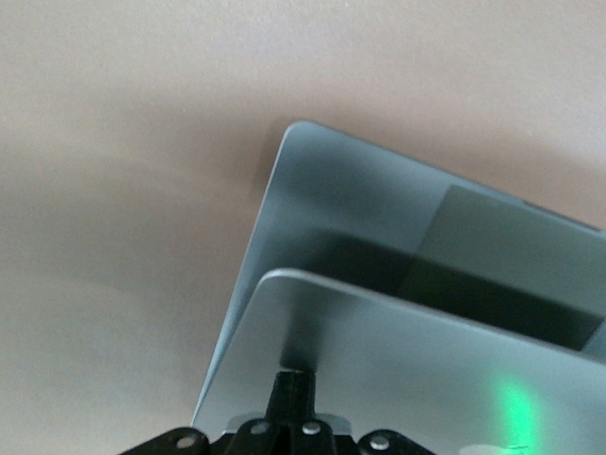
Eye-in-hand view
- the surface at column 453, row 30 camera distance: 179 mm
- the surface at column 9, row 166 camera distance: 196 mm
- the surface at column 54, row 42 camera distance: 176 mm
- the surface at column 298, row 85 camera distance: 186 mm
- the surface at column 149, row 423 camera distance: 265 mm
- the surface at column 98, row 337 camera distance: 237 mm
